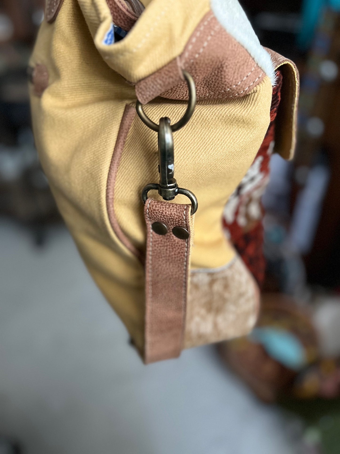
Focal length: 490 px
Teleop here, how wide is the leather strap loop so I can set the jaws? Answer in millimetres. Digits only.
Answer: 41
What distance separates the brass d-ring from the camera? Answer in millimetres. Digits only.
Answer: 376
I'd like the distance from the camera to the leather strap loop. Answer in millimetres. Digits only.
Answer: 475
how big is the leather strap loop lengthwise
Answer in millimetres. Digits only.
Answer: 153
Distance from the leather strap loop at x=166, y=280 to the brass d-ring at x=184, y=116? Answer in millimetres. Digits only.
Answer: 170
How wide is the brass d-ring, so I know how far to open the claw? Answer in millimetres. Digits only.
Answer: 45
